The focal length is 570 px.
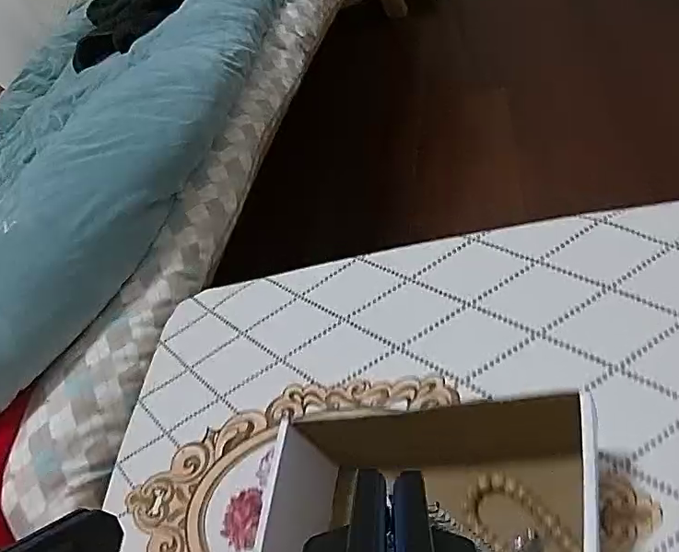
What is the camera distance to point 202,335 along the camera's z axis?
54.2 cm

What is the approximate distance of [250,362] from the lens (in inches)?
19.21

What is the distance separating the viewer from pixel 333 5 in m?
1.285

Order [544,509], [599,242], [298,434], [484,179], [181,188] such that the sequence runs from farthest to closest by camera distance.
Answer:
[484,179]
[181,188]
[599,242]
[298,434]
[544,509]

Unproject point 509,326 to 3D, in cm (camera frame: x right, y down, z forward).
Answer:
(12.0, 3.5, 39.1)

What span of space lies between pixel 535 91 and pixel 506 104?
8.8cm

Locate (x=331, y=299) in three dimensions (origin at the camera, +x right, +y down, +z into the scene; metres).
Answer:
(-0.007, 0.020, 0.492)

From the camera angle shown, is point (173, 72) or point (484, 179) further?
point (484, 179)

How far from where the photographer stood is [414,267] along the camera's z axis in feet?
1.549

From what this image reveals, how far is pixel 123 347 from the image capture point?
0.590 meters

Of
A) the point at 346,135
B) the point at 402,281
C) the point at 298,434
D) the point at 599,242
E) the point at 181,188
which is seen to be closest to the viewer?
the point at 298,434

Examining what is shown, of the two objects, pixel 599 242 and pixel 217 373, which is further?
pixel 217 373

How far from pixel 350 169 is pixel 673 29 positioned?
101.3 cm

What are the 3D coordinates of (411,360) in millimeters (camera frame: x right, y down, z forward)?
(52, 62, 411)

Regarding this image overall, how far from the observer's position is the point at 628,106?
1.170m

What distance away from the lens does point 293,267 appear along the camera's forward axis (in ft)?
4.273

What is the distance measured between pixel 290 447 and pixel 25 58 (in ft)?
8.465

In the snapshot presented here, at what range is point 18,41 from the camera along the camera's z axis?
2.146m

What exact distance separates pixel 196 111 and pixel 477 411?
0.599m

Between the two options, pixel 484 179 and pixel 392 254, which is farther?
pixel 484 179

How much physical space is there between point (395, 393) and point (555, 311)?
5.04 inches

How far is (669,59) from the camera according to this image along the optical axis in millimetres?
1224

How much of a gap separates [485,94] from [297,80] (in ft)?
2.051
